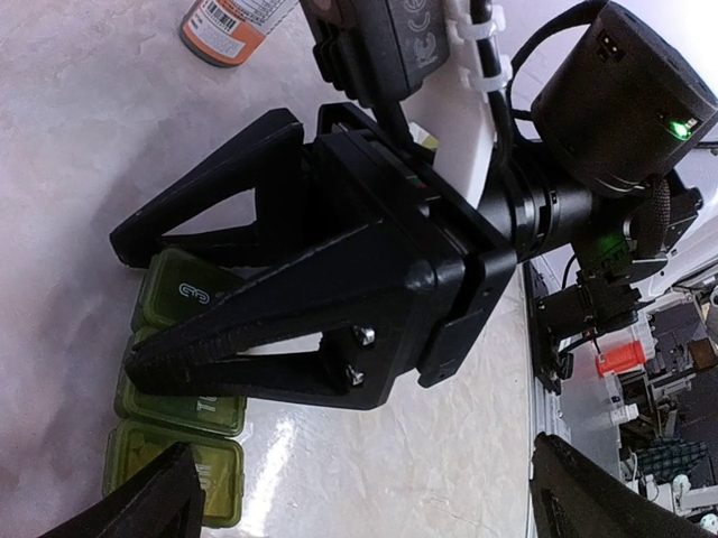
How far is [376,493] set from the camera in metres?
0.175

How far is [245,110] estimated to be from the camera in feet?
0.722

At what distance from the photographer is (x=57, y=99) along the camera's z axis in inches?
4.98

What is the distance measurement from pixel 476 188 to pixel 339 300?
2.17 inches

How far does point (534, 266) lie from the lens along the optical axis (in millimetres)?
576

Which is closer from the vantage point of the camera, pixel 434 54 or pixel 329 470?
pixel 434 54

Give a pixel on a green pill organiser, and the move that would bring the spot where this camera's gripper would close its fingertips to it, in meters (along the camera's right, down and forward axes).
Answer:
[185, 409], offset (-0.053, -0.009, 0.011)

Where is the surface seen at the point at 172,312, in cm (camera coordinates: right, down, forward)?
(-5.9, 1.3, 11.6)

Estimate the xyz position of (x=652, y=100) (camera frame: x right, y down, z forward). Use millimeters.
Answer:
(96, -56, 97)

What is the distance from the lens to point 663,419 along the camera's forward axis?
2.374 meters

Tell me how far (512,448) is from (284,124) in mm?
306

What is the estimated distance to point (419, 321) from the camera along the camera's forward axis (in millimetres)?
96

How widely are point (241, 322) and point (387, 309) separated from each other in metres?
0.033

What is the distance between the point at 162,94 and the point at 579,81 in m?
0.192

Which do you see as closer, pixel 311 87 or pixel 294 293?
pixel 294 293

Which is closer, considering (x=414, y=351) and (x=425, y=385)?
(x=414, y=351)

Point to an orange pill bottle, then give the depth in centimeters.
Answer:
(230, 26), 19.0 centimeters

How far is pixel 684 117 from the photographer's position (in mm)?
94

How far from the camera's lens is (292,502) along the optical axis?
0.462ft
